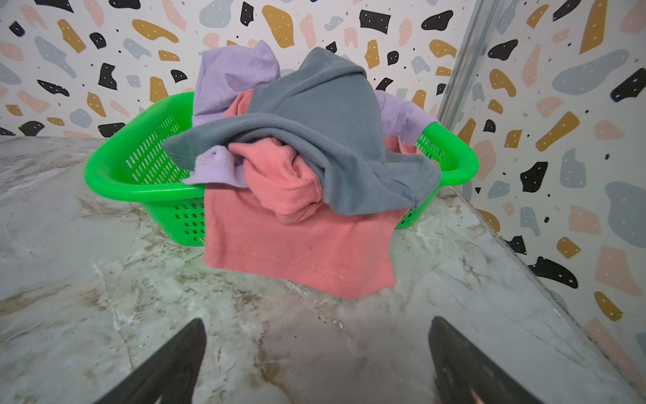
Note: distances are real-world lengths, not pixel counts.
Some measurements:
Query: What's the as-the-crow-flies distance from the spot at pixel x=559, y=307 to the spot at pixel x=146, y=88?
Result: 64.9 cm
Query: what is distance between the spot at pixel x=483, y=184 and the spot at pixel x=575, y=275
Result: 16.6 cm
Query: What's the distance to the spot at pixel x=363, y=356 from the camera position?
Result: 17.8 cm
